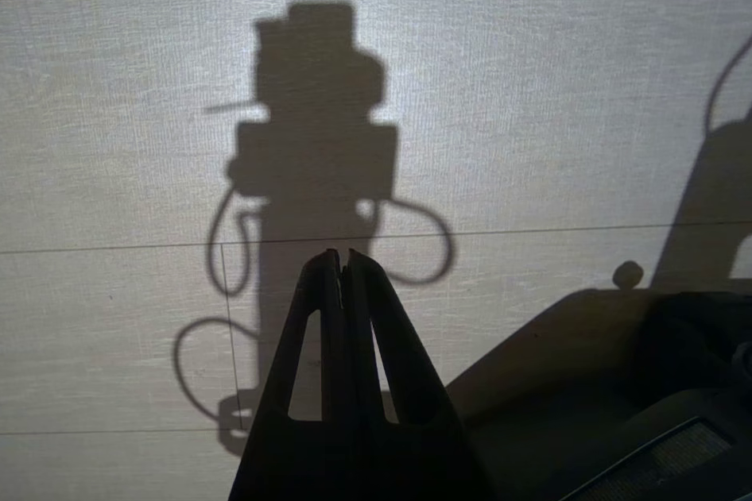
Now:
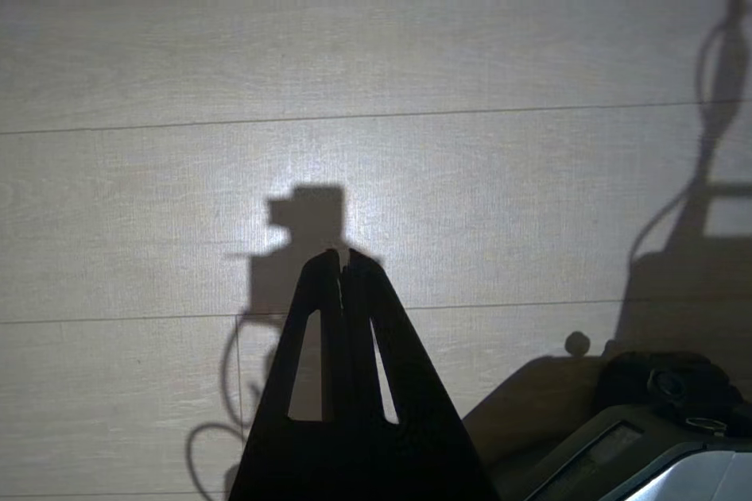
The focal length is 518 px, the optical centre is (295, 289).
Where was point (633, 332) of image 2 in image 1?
[696, 258]
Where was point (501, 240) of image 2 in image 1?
[553, 149]
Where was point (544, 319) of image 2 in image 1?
[592, 246]
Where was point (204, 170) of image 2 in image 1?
[170, 56]
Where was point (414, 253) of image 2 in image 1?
[442, 167]
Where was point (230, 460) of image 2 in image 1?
[223, 399]
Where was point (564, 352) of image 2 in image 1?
[611, 284]
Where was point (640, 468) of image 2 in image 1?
[731, 498]
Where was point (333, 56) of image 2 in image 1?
out of view
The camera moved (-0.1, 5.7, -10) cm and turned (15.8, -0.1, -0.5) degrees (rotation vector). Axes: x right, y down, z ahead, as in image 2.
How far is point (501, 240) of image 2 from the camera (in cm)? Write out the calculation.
Same point in image 1: (553, 149)
Lens distortion: small
With the camera's turn undone = (553, 149) rotated by (-15.8, 0.1, 0.5) degrees = (546, 297)
Parallax in y = 297 - 240 = 57 px
Pixels from centre = 297 - 289 = 8 px
Depth = (focal length * move down - pixels from centre * move ahead) / parallax = (518 * 5.7 - 8 * (-10)) / 57 = (2952.6 - (-80)) / 57 = 3032.6 / 57 = 53.2 cm
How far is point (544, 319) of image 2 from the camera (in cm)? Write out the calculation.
Same point in image 1: (592, 246)
Lens distortion: small
With the camera's turn undone = (592, 246) rotated by (-15.8, 0.1, 0.5) degrees = (598, 393)
Parallax in y = 393 - 319 = 74 px
Pixels from centre = 393 - 289 = 104 px
Depth = (focal length * move down - pixels from centre * move ahead) / parallax = (518 * 5.7 - 104 * (-10)) / 74 = (2952.6 - (-1040)) / 74 = 3992.6 / 74 = 54.0 cm
